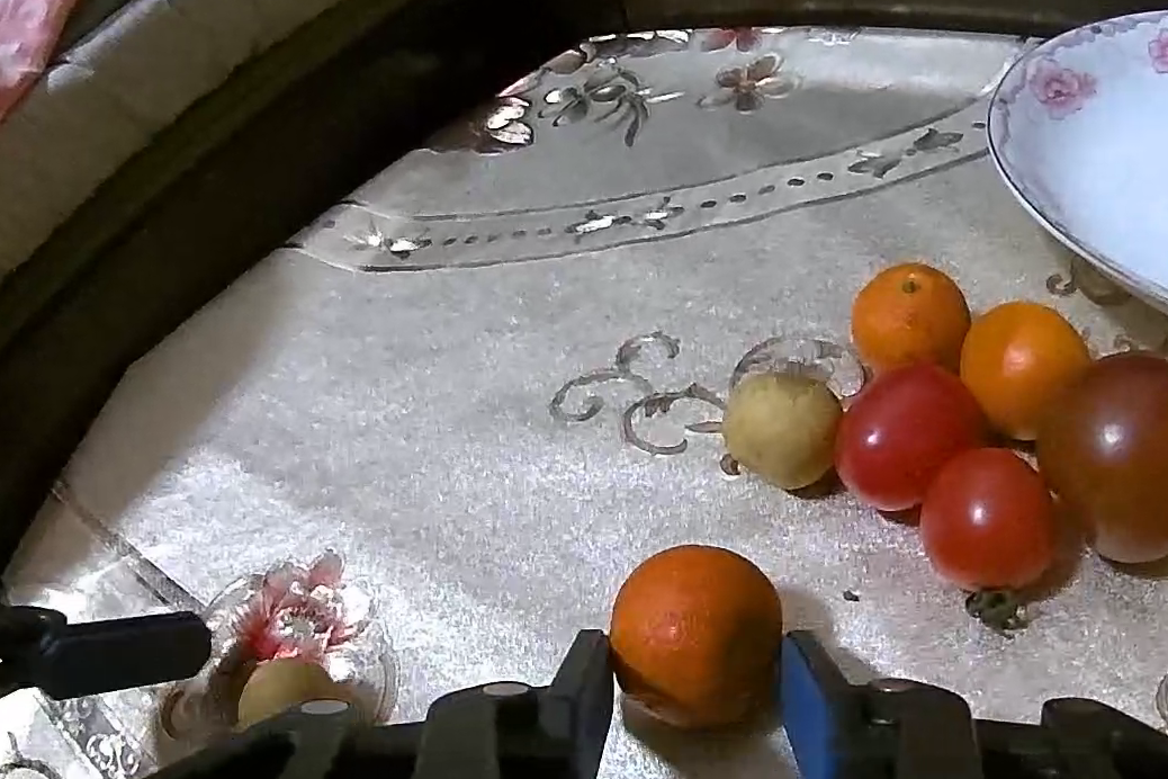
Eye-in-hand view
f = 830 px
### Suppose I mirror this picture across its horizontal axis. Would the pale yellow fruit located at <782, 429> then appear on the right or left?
right

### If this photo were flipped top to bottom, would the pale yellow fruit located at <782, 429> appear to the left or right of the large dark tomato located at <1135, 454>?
left

